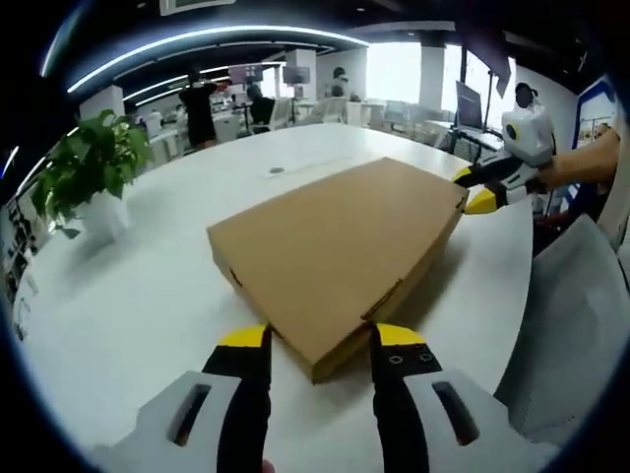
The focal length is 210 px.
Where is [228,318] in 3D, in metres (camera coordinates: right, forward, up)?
(-0.103, 0.199, -0.092)

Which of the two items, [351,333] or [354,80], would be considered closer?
[351,333]

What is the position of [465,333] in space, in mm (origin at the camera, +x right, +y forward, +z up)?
(159, 173, -110)

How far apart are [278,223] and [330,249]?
0.052m

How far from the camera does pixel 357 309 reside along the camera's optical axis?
0.107 m

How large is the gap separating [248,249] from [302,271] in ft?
0.149

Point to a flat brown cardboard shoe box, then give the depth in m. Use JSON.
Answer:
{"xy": [335, 251], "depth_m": 0.142}

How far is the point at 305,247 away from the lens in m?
0.145

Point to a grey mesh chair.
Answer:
(576, 335)

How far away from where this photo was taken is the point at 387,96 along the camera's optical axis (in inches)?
167.53

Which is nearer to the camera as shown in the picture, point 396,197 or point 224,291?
point 396,197

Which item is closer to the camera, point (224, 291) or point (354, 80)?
point (224, 291)

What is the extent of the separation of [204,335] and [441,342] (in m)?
0.252

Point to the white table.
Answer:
[128, 296]

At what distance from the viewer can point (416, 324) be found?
19.1 centimetres

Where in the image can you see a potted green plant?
(89, 172)

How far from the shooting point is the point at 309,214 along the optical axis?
0.176m

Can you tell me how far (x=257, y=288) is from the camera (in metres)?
0.119

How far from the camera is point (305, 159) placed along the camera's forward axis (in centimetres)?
58.8

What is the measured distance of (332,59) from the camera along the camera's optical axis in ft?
15.375

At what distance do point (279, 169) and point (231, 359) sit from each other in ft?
1.669
